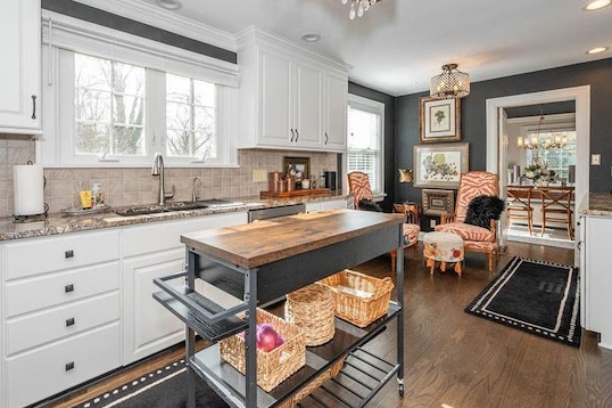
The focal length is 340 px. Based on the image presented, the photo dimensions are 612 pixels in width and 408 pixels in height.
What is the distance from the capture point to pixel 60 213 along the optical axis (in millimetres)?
2206

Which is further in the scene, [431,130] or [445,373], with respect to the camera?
[431,130]

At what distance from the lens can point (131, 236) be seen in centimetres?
200

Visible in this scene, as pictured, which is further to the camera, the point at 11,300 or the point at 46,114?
the point at 46,114

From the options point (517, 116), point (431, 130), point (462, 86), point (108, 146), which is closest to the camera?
point (108, 146)

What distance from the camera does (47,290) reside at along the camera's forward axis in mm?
1737

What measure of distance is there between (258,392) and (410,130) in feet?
16.5

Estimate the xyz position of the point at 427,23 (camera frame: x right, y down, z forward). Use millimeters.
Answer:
(1043, -1553, 2870)

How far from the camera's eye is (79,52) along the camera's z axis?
2.27 m

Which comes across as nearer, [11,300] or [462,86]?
[11,300]

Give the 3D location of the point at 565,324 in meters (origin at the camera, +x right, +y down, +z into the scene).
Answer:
(1.95, 0.90, 2.56)

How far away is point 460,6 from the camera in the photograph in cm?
257

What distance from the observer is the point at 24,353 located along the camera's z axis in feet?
5.56

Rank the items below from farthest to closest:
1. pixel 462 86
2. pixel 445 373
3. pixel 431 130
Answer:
1. pixel 431 130
2. pixel 462 86
3. pixel 445 373

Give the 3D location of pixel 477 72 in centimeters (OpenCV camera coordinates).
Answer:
(224, -172, 439)

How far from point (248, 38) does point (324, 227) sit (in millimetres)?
2299

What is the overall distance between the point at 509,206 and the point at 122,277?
6.74 m

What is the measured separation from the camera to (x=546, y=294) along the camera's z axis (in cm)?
315

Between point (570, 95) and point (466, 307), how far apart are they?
3.19 m

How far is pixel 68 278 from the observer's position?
5.91ft

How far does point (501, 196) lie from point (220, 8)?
4376mm

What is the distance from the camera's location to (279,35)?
3.14 m

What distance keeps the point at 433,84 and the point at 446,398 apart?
10.5 ft
